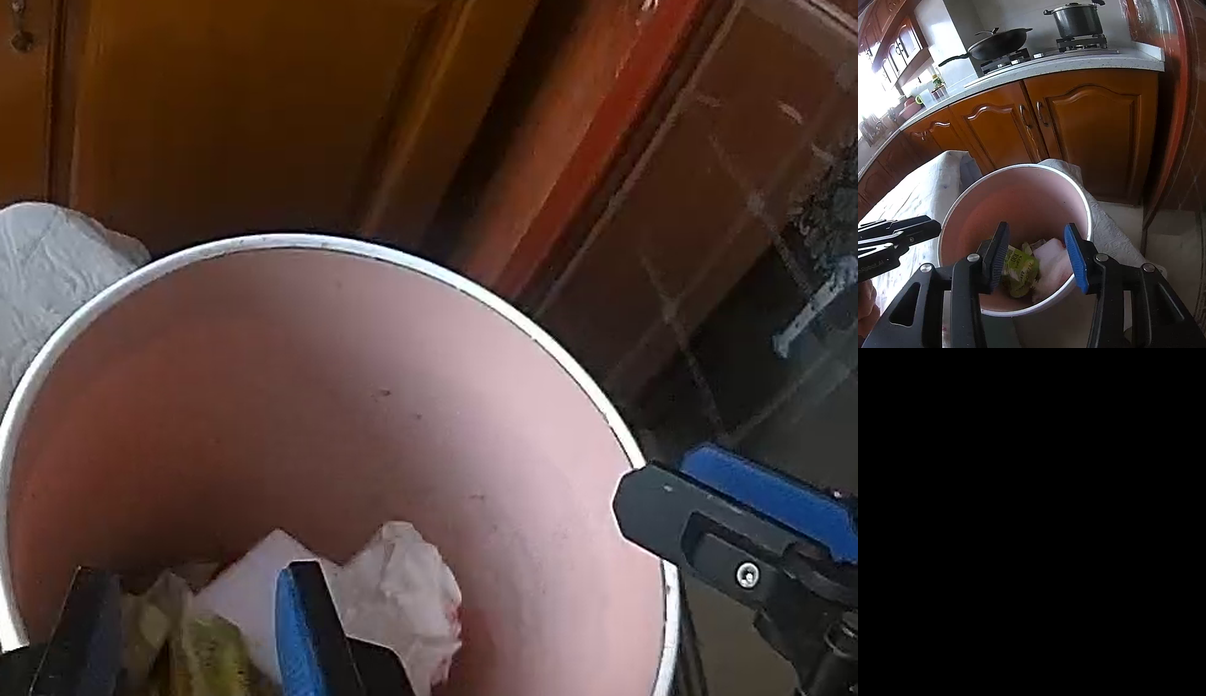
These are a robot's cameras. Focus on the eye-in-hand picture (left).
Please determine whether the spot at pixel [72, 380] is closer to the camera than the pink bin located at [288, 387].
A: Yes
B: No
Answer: A
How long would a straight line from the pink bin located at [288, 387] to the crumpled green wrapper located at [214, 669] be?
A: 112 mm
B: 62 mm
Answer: A
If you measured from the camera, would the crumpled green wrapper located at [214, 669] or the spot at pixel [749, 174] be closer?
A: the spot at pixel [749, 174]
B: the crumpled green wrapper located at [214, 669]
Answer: B
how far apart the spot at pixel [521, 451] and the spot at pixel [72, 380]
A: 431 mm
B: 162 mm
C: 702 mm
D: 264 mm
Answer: B
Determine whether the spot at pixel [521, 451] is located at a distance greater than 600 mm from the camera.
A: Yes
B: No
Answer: B
